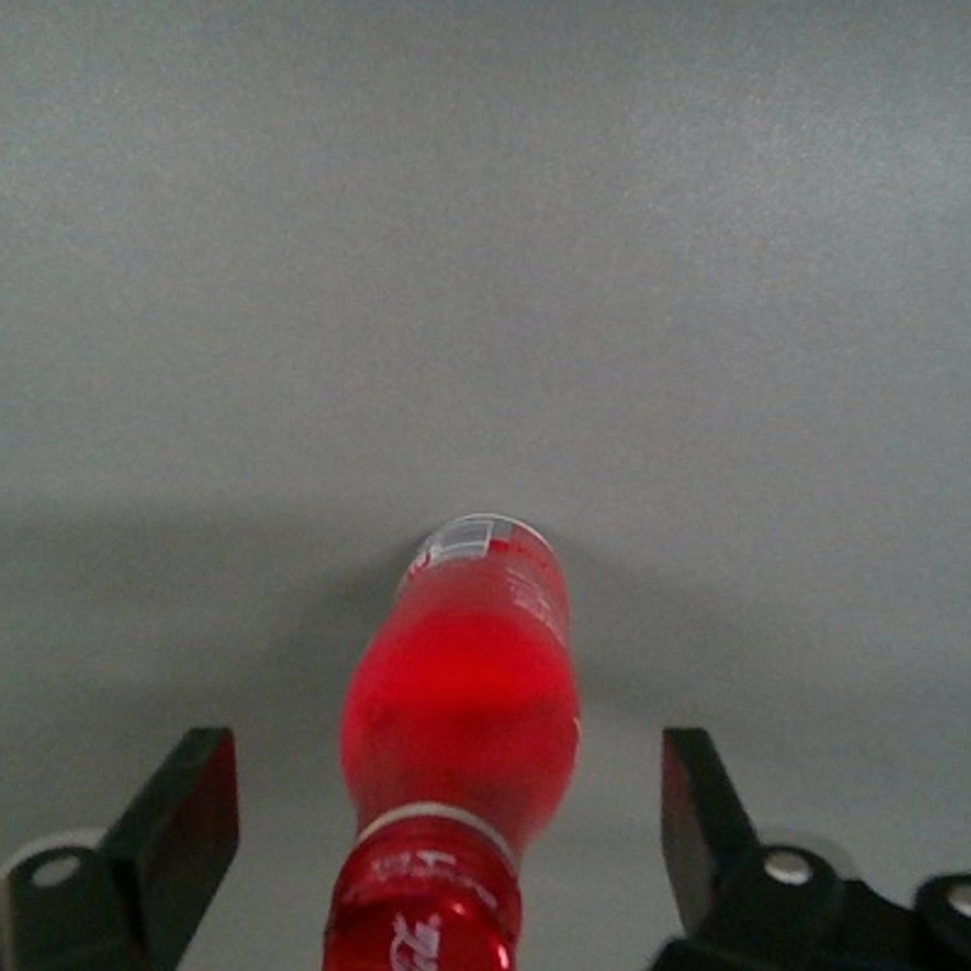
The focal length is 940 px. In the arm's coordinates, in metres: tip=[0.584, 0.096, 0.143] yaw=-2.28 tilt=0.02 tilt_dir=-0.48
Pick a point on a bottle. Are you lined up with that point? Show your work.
Bottle: at (448, 789)
Where the gripper would land: (437, 761)
Offset right in the picture ≈ 0.002 m
Offset up in the picture ≈ -0.004 m
Picture right, in the arm's axes = (cos(yaw), sin(yaw)) = (cos(-2.28), sin(-2.28)) = (-0.651, -0.759)
Picture up, in the arm's axes = (-sin(yaw), cos(yaw)) = (0.759, -0.651)
Move = offset right × picture right + offset up × picture up = 0.002 × (-0.651, -0.759) + (-0.004) × (0.759, -0.651) = (-0.004, 0.001) m
Target = tip + move = (0.584, 0.096) + (-0.004, 0.001) = (0.580, 0.097) m
Length of the move = √((-0.004)² + 0.001²) = 0.004 m
Lined up (within 0.02 m)? 0.004 < 0.02, so yes
